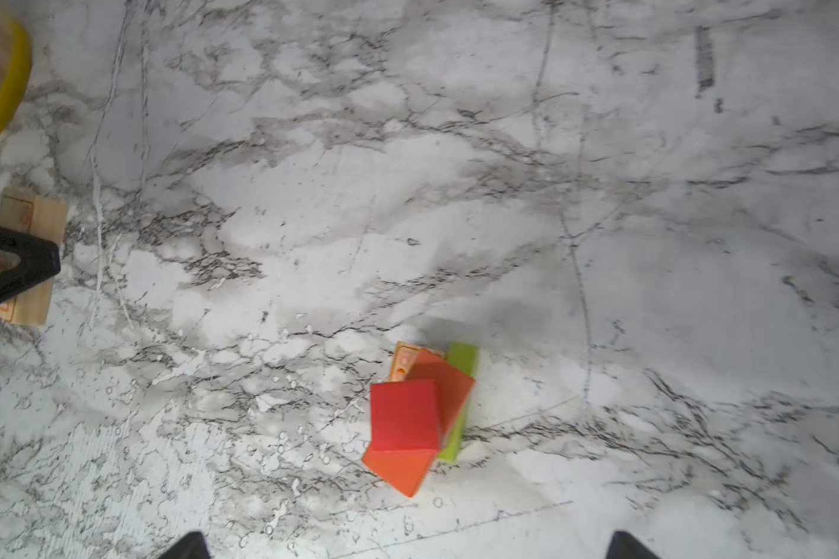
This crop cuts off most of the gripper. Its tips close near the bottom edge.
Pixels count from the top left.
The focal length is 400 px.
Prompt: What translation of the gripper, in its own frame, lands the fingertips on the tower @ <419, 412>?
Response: 0.6 centimetres right, 2.1 centimetres down, 7.8 centimetres forward

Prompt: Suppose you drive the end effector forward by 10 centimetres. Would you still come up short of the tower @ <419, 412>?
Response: No

